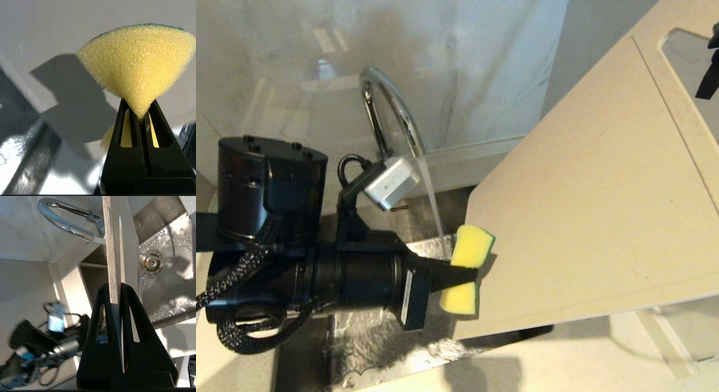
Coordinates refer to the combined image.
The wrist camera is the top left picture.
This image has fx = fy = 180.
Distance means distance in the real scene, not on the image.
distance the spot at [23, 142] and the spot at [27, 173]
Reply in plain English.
The actual distance between the spot at [23, 142] and the spot at [27, 173] is close to 5.8 cm.
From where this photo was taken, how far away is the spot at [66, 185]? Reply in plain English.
The estimated depth of the spot at [66, 185] from the camera is 33.7 cm.
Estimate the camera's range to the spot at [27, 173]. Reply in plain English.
The spot at [27, 173] has a depth from the camera of 33.3 cm.
